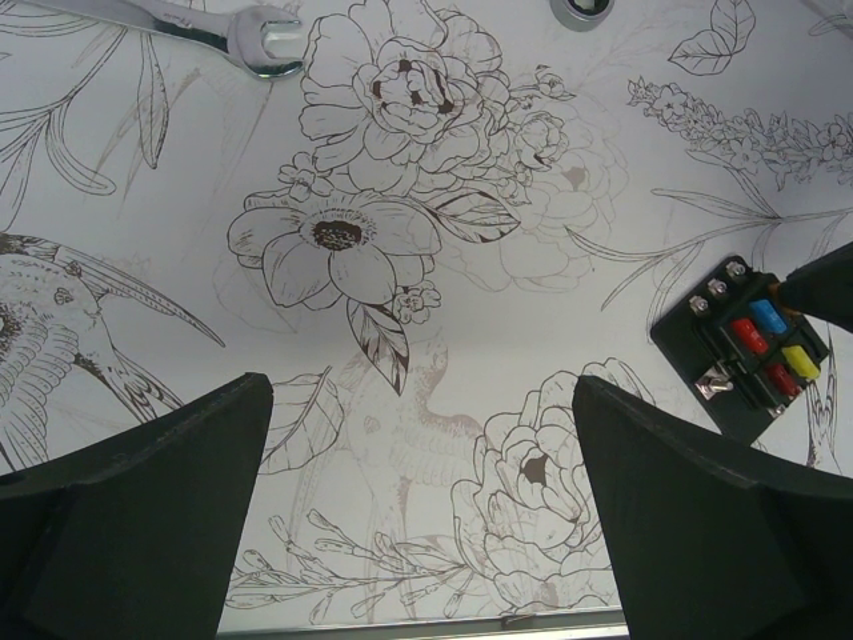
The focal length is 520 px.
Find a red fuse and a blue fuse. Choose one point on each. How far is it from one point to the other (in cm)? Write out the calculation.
Red fuse: pixel (744, 330), depth ~ 26.7 cm
Blue fuse: pixel (768, 319), depth ~ 26.7 cm
Gap in the image plane ~ 1.4 cm
Depth gap = 26.7 - 26.7 = 0.0 cm
Distance = sqrt(gap in the image plane**2 + depth gap**2) = sqrt(1.4**2 + 0.0**2) = 1.4 cm
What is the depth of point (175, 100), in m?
0.24
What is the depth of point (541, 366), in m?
0.27
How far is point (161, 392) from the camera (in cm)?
23.6
